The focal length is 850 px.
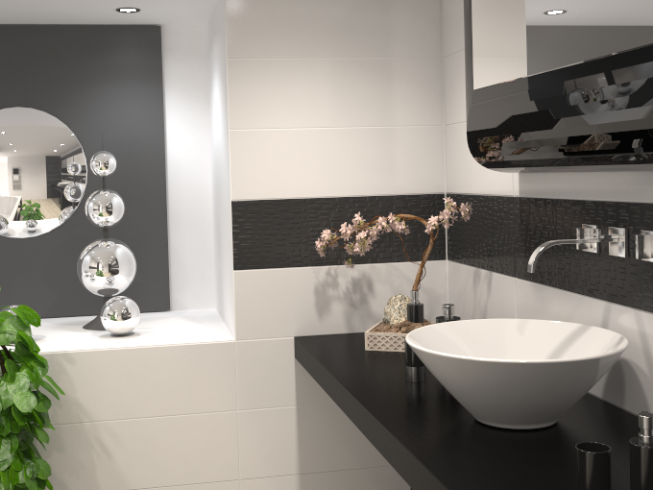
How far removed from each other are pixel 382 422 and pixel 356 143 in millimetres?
1475

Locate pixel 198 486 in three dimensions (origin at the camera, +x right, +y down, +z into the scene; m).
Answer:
(-0.51, 0.96, 3.42)

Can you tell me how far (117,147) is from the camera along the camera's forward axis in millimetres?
4038

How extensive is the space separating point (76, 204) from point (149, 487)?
1.40 metres

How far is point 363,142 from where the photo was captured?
3.46 metres

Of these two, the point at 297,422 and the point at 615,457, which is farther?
the point at 297,422

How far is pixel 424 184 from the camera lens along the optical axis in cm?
353

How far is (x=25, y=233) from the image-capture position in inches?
156

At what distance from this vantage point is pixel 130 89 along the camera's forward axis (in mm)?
4031

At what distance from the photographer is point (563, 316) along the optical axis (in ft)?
8.68

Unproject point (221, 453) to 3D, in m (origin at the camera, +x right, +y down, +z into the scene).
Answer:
(-0.42, 0.83, 3.43)

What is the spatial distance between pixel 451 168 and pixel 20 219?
6.59ft

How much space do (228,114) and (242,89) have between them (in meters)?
0.11

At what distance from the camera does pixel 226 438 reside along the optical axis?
3.43 metres

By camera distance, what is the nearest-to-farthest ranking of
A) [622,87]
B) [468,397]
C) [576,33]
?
[622,87]
[576,33]
[468,397]

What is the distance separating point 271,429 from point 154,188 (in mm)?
1342

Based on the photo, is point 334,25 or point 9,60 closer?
point 334,25

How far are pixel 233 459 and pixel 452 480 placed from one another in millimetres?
1760

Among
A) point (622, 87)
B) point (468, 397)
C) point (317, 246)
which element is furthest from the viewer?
point (317, 246)

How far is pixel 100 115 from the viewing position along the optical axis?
4.01 metres

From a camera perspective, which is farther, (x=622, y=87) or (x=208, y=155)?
(x=208, y=155)

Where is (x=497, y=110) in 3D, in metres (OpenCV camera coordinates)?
(0.49, -0.38, 2.42)

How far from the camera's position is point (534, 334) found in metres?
2.48
